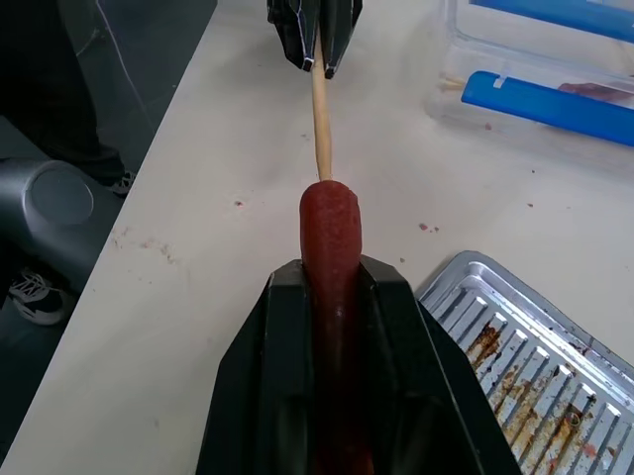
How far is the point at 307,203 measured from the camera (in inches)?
3.79

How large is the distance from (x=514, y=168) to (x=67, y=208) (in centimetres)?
37.2

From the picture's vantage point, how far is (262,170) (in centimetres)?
22.3

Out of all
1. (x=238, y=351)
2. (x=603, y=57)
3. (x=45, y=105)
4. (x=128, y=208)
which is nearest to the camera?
(x=238, y=351)

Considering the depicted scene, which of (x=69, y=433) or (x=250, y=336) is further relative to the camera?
(x=69, y=433)

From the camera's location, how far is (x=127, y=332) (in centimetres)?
16.4

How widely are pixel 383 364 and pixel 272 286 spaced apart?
2.5 centimetres

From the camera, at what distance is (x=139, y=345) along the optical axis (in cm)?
16.3

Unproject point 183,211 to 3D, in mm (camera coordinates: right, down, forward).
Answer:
(-66, -13, 201)

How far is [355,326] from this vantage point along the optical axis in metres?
0.08

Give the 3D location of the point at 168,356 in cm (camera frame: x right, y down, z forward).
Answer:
(-6.0, 5.0, 16.3)

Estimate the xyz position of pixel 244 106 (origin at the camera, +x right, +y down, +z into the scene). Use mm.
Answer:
(-43, -83, 246)

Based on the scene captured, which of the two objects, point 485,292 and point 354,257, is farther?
point 485,292

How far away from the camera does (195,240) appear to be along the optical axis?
0.636ft

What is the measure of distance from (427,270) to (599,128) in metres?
0.16

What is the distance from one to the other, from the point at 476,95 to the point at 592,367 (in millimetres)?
169

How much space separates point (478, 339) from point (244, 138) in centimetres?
16.9

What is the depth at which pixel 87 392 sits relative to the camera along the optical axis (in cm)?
14.9

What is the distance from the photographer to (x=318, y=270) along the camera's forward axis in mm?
86

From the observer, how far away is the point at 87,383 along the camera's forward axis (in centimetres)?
15.0

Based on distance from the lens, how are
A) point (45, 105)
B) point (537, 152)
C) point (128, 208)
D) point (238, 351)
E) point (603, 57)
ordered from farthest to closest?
point (45, 105) > point (603, 57) > point (537, 152) > point (128, 208) > point (238, 351)

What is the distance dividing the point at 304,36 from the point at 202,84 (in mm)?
133

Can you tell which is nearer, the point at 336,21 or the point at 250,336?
the point at 250,336
